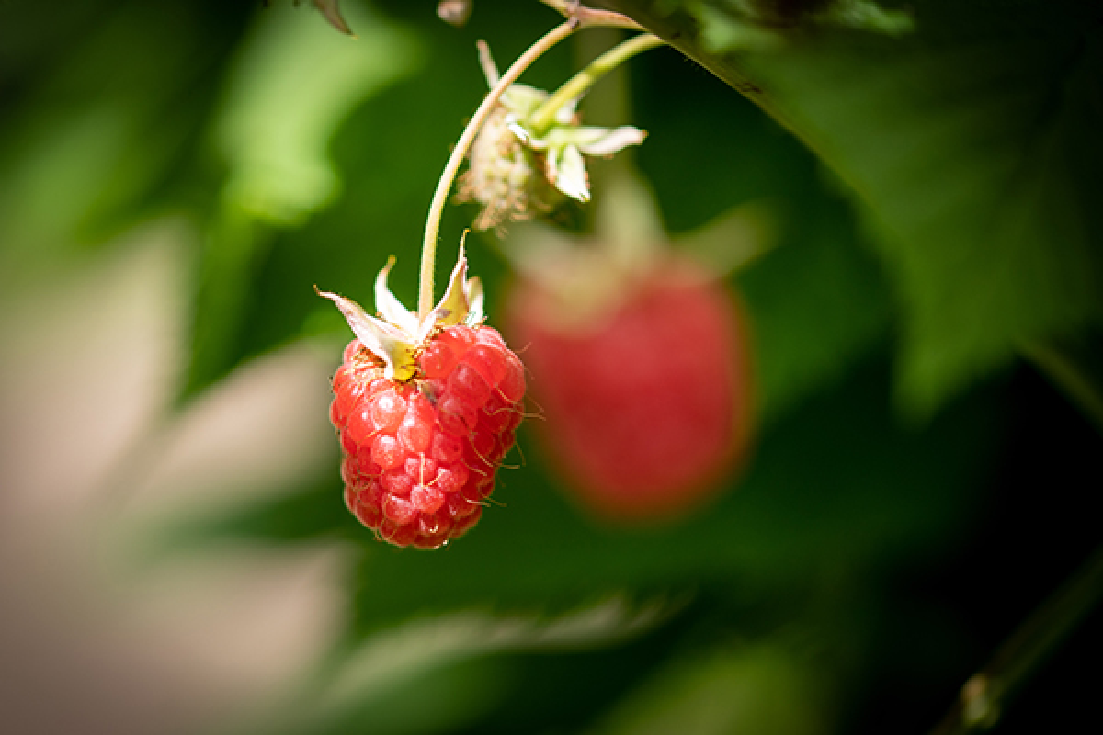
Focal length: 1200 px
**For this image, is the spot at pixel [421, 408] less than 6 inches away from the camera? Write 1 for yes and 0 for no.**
1

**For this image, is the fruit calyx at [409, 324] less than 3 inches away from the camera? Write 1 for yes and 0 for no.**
0

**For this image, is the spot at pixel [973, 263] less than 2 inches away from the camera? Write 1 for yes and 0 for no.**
0

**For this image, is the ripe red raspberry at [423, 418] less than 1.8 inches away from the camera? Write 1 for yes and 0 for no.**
0

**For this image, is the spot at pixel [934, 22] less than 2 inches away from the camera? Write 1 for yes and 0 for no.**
0

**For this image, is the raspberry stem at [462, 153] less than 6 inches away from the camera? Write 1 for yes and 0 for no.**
1

